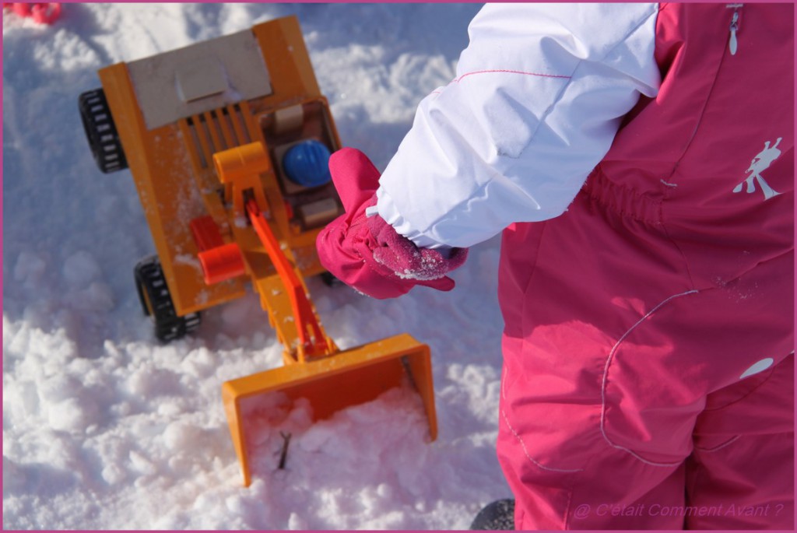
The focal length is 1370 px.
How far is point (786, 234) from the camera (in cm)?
107.8
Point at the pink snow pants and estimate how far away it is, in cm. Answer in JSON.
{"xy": [643, 377], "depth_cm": 111.0}
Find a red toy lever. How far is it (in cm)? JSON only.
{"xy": [291, 286], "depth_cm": 135.1}
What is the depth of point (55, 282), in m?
1.516
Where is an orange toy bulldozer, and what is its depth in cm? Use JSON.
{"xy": [241, 208], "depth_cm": 142.4}
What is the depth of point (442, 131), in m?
0.982
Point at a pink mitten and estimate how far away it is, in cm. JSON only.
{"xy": [376, 239], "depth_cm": 108.0}
